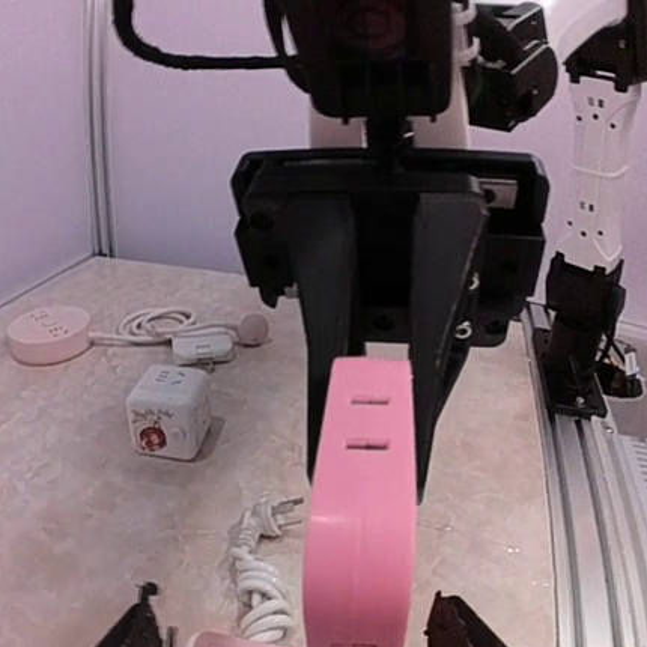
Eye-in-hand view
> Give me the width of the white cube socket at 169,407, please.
The white cube socket at 169,407 is approximately 0.071 meters in width.
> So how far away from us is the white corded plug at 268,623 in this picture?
From the lens, the white corded plug at 268,623 is about 0.266 meters away.
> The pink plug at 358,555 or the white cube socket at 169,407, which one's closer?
For the white cube socket at 169,407 versus the pink plug at 358,555, closer to the camera is the pink plug.
